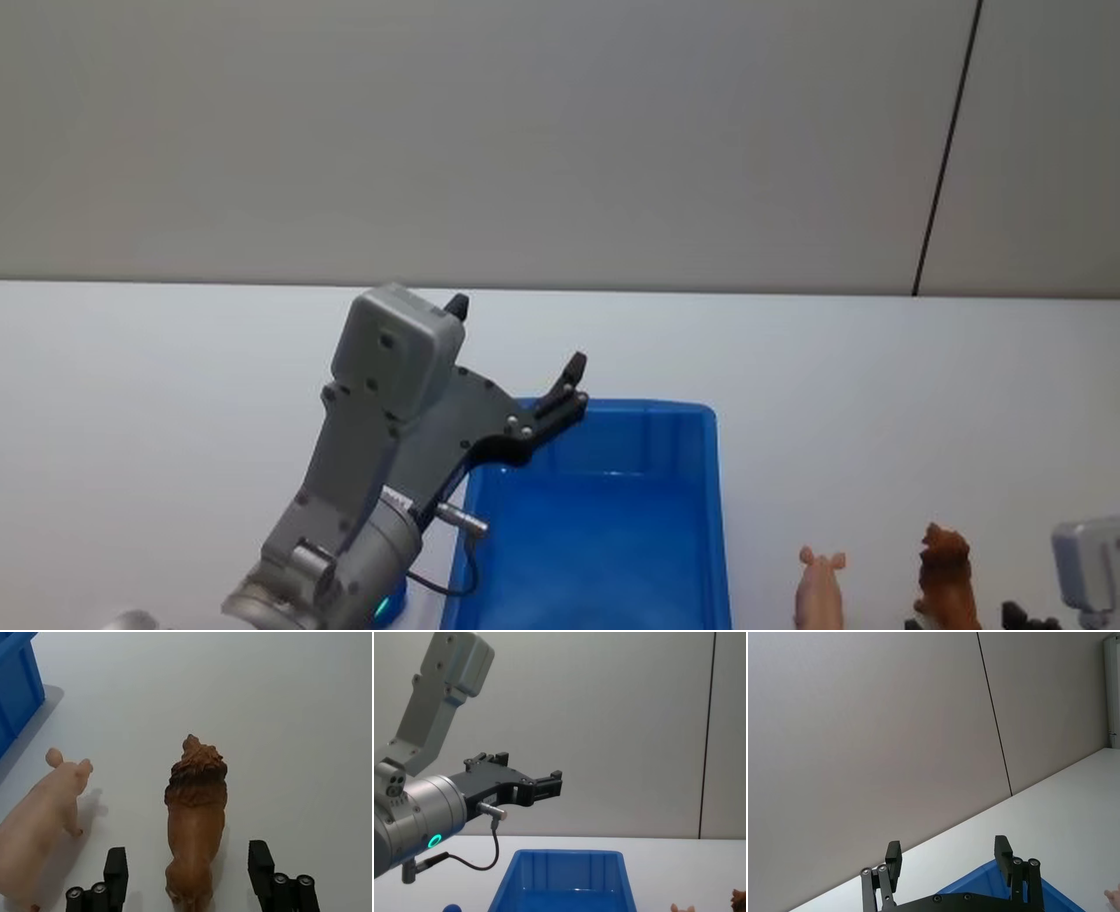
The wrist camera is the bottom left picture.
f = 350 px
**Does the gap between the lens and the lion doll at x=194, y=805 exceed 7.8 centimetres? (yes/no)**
Yes.

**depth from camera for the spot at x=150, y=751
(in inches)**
Roughly 11.2 inches.

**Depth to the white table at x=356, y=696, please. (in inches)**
Roughly 13.6 inches.

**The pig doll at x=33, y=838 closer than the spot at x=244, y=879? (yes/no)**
Yes.

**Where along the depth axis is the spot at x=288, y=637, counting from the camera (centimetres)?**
Roughly 41.6 centimetres.

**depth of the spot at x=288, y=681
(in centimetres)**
Roughly 35.8 centimetres.

